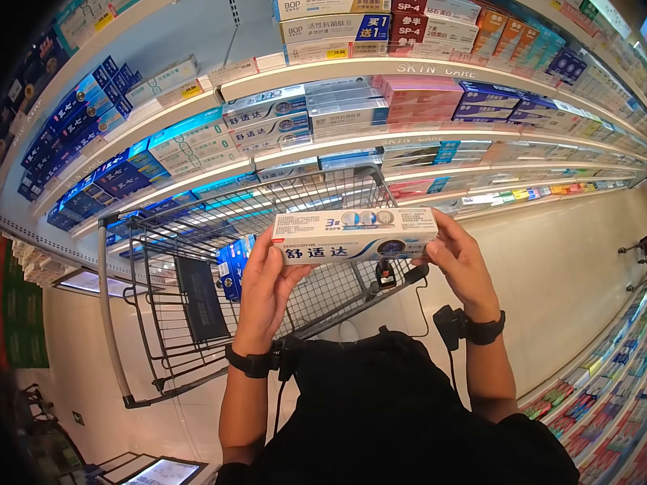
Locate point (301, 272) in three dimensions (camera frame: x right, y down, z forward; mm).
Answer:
(-28, 39, 321)

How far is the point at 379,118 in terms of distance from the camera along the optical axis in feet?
1.82

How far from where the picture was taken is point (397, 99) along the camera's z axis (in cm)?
49.6

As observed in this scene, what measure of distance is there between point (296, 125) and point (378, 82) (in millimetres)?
234

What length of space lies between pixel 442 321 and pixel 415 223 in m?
0.14

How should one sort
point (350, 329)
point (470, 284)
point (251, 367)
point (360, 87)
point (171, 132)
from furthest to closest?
point (350, 329)
point (360, 87)
point (171, 132)
point (251, 367)
point (470, 284)

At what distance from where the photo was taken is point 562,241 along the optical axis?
3.850 feet

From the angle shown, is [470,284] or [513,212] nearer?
[470,284]

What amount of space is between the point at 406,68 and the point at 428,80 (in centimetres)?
13.5

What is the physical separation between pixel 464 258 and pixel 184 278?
2.359 feet

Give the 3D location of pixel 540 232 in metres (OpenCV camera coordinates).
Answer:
(1.434, -0.082, 1.187)

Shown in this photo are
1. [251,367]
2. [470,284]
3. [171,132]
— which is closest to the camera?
[470,284]

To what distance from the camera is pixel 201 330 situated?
621 millimetres

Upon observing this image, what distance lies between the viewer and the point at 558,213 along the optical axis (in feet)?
3.95

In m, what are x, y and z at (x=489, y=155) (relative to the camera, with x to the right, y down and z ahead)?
(0.639, -0.351, 0.773)

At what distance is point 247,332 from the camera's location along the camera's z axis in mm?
275

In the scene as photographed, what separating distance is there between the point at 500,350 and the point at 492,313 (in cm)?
6.6

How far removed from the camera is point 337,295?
868mm

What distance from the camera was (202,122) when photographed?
462 mm

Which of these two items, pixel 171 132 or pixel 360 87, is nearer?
pixel 171 132

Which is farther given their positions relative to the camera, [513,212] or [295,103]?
[513,212]

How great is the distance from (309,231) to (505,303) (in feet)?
4.74

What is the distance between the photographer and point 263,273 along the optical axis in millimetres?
277
